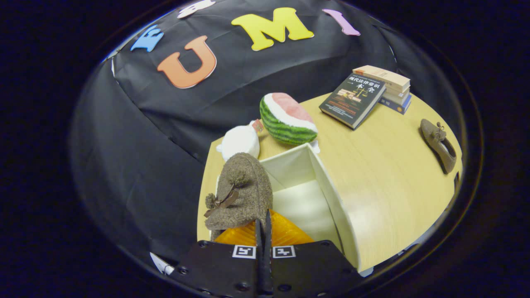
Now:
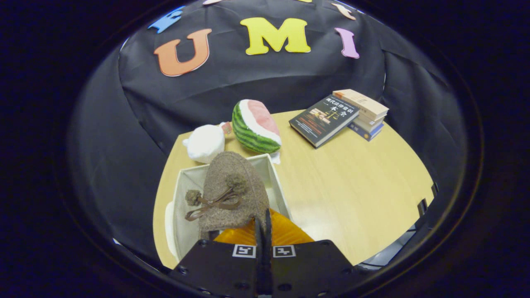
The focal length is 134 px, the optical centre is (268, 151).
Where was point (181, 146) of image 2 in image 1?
[215, 153]
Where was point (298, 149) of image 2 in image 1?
[336, 134]
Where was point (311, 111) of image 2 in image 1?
[339, 93]
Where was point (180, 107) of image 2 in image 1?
[206, 115]
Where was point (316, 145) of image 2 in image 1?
[353, 127]
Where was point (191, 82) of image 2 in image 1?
[209, 88]
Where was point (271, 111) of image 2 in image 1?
[298, 101]
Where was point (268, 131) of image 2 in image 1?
[301, 120]
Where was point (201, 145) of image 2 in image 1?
[235, 147]
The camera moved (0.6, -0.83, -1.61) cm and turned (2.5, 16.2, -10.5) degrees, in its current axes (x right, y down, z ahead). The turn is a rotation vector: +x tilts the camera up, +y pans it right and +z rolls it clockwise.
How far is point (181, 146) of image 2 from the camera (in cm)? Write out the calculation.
Match in image 1: (215, 153)
Lens distortion: too large to triangulate
Depth by eye ≈ 58.8 cm
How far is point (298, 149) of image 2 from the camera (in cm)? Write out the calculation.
Match in image 1: (336, 134)
Lens distortion: too large to triangulate
Depth by eye ≈ 47.7 cm
